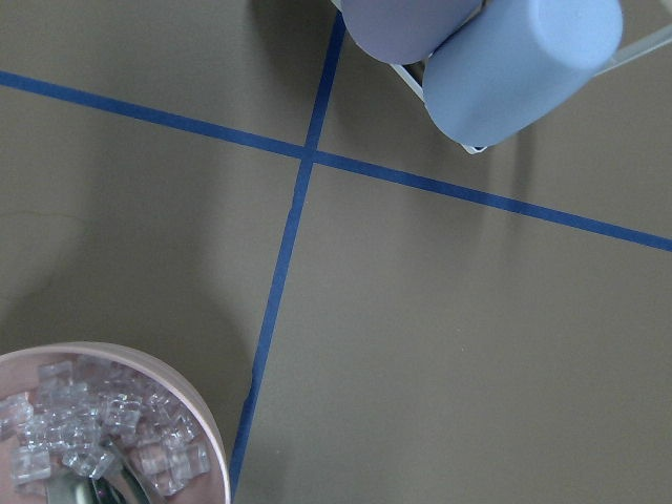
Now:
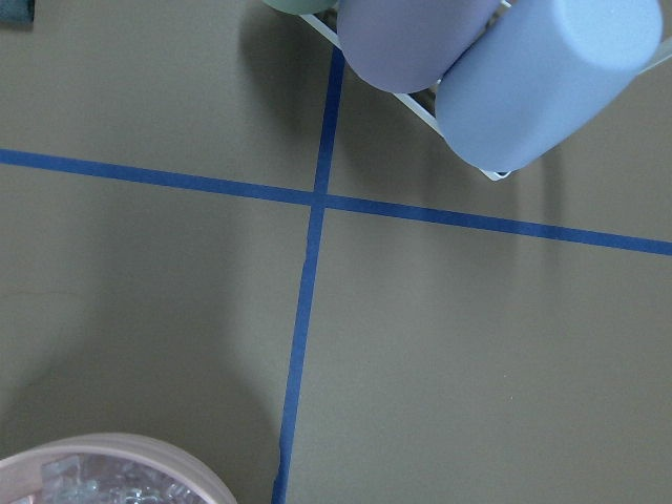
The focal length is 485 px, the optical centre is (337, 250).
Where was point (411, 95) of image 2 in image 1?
[404, 66]
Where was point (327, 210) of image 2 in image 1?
[315, 165]
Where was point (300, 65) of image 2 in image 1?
[304, 24]
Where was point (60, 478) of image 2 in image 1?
[55, 378]
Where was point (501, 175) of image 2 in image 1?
[477, 150]
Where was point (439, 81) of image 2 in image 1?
[430, 55]
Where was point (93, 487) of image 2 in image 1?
[84, 389]
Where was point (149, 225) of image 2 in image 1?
[149, 160]
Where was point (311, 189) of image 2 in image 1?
[302, 144]
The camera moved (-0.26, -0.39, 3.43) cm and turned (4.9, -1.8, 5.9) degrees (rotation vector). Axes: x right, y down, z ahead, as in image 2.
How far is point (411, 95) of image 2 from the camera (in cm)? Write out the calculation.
In image 1: (404, 66)
Lens distortion: small
Without the rotation = (404, 66) rotated by (-4.9, 1.8, -5.9) degrees = (401, 105)
Parallax in x = 401 - 411 = -10 px
Pixels from centre = 401 - 337 = 64 px
Depth = (focal length × move right - pixels from centre × move ahead) / parallax = (485 × (-0.26) - 64 × 3.43) / (-10) = (-126.1 - 219.52) / (-10) = -345.62 / (-10) = 34.6 cm
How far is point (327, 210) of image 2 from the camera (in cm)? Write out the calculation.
In image 1: (315, 165)
Lens distortion: small
Without the rotation = (315, 165) rotated by (-4.9, 1.8, -5.9) degrees = (324, 209)
Parallax in x = 324 - 327 = -3 px, too small to triangulate
Depth ≈ 35.5 cm
